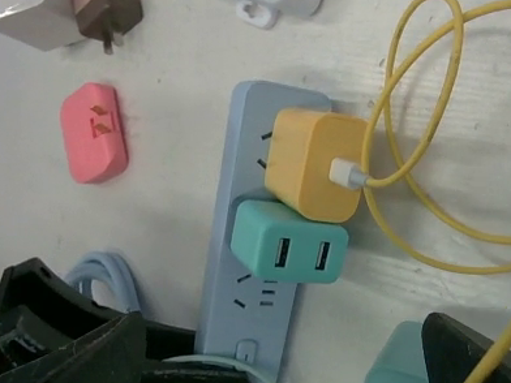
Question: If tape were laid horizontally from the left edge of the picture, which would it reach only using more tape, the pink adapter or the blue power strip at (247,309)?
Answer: the blue power strip

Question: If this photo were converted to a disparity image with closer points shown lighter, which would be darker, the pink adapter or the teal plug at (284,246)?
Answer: the pink adapter

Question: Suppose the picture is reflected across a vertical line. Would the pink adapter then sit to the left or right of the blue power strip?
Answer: right

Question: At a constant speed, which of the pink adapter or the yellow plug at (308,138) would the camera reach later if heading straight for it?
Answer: the pink adapter

